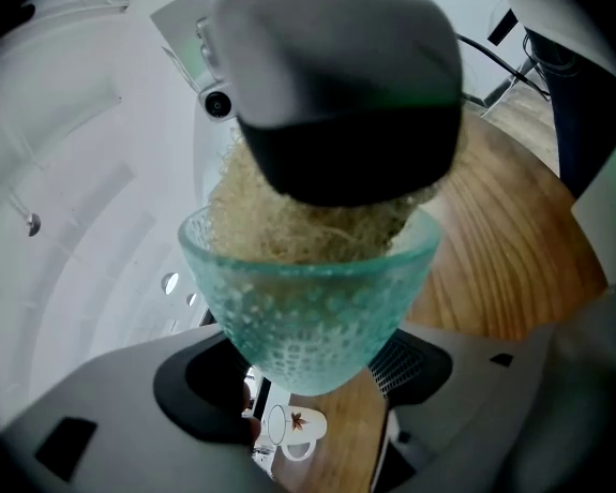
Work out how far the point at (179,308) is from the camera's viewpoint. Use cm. Around 421.9 cm.
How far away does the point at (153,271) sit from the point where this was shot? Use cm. 316.0 cm from the camera.
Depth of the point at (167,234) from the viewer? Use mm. Approximately 3303 mm.
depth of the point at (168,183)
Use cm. 212.2 cm.
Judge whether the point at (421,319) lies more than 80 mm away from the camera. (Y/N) Y
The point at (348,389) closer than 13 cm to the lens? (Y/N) N
